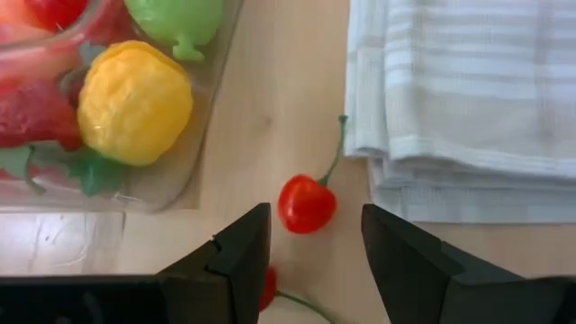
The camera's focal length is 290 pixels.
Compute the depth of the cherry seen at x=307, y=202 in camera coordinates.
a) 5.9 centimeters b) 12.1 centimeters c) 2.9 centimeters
b
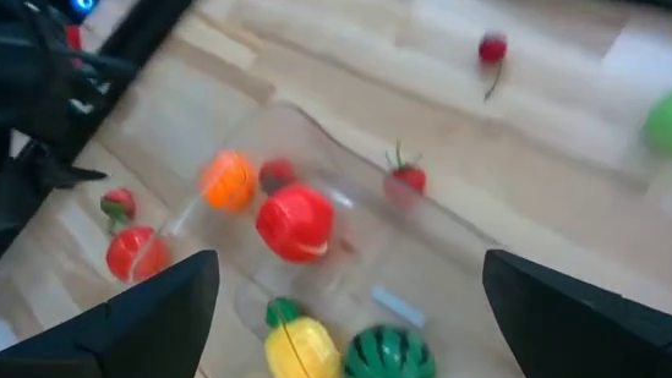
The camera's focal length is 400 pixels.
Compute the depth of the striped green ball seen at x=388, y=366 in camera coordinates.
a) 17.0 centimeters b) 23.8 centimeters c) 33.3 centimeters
b
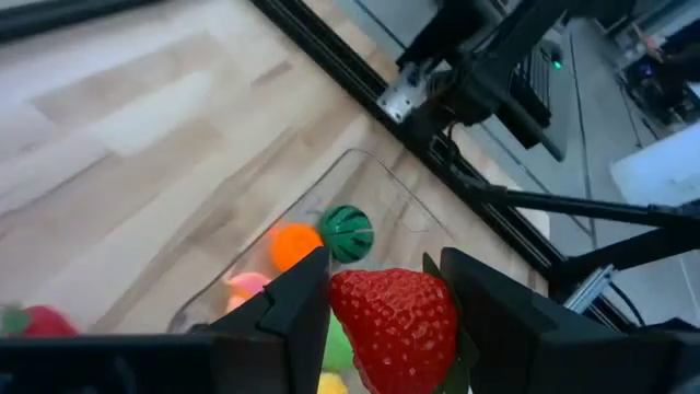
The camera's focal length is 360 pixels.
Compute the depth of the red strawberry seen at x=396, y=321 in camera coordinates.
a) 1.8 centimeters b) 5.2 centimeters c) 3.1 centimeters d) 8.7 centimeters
d
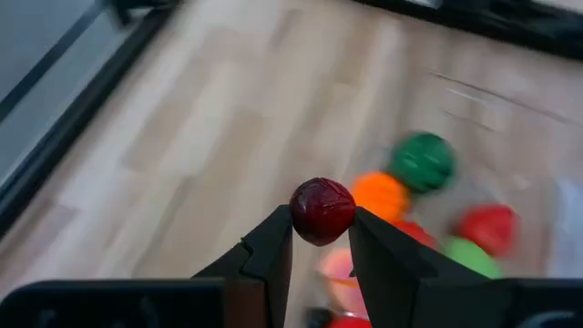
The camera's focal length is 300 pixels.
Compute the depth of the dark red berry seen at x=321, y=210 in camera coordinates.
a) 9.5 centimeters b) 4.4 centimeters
a
